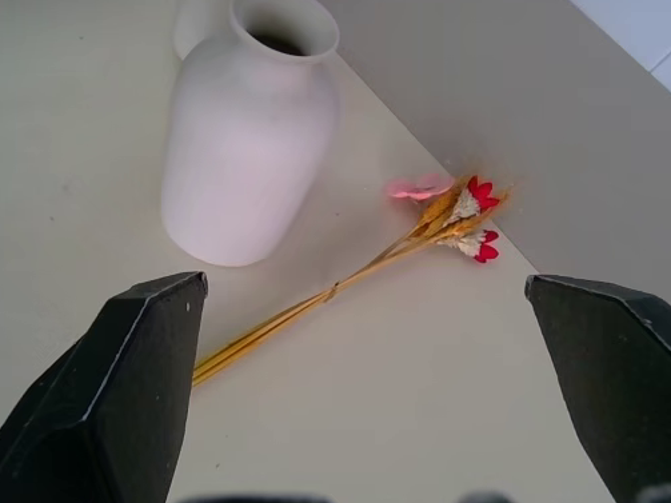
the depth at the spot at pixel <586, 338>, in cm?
The z-distance from the camera to the spot at pixel <586, 338> is 8.5 centimetres.
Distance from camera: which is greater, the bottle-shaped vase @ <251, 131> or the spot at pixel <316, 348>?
Measured from the camera, the farther of the bottle-shaped vase @ <251, 131> and the spot at pixel <316, 348> is the spot at pixel <316, 348>.
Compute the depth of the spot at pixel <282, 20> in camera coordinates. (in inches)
Looking through the camera, the spot at pixel <282, 20> is about 8.9 inches away.
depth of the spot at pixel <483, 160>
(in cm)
In this image, the depth of the spot at pixel <483, 160> is roughly 45.7 centimetres.
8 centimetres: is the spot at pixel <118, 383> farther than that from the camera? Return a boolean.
False
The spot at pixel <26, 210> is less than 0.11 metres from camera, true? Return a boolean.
False
